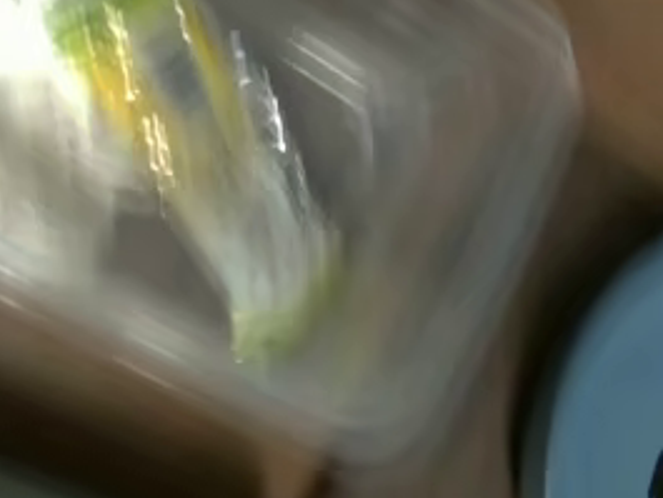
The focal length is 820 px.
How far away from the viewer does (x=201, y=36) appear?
0.794 feet

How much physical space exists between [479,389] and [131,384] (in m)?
0.136

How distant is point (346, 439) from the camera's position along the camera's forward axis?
0.313 m

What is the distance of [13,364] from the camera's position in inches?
10.85

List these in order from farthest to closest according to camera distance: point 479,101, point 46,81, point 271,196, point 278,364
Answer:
point 479,101 > point 278,364 > point 271,196 > point 46,81

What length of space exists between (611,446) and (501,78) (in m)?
0.159

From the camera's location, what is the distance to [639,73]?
0.363 m

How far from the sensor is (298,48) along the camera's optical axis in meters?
0.311

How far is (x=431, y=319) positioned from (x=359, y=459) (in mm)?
61

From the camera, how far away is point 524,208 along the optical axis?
34.0cm

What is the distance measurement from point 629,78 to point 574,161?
49 mm

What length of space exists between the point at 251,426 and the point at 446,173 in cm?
12.4

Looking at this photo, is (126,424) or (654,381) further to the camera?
(654,381)

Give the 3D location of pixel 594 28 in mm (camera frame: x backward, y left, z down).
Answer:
(-356, -115, -97)

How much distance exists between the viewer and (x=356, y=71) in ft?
1.042

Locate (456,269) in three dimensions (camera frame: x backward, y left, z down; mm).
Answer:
(-328, -50, 8)

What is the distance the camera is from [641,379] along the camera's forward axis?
1.144 ft

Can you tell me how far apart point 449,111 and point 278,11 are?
0.080 m

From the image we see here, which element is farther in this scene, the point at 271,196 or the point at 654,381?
the point at 654,381

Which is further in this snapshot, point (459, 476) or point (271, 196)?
point (459, 476)

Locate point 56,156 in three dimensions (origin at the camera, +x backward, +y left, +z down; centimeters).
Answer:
(-25.3, 8.7, -2.9)

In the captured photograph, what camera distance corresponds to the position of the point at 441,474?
0.324 metres

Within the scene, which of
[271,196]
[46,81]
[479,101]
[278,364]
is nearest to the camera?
[46,81]
